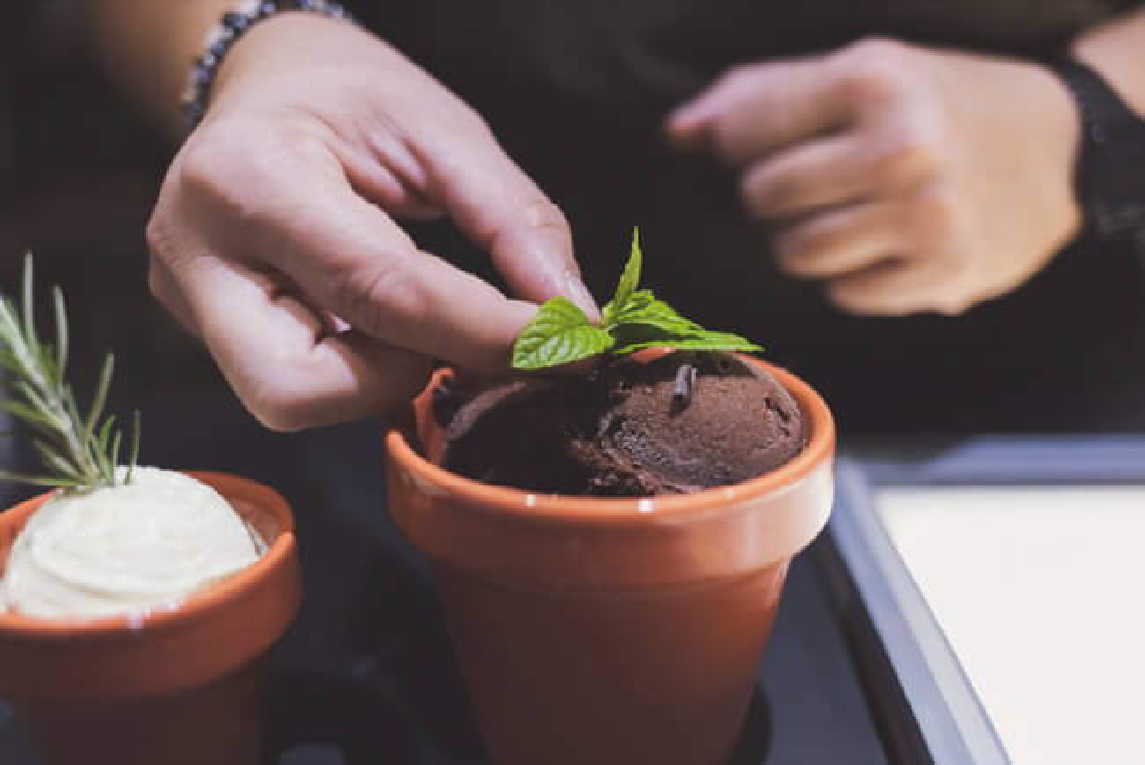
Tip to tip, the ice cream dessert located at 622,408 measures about 7.6 cm.
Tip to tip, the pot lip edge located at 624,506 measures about 8.3 cm.
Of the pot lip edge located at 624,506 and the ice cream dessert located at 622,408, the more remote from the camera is the ice cream dessert.
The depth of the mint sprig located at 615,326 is 24.9 cm.
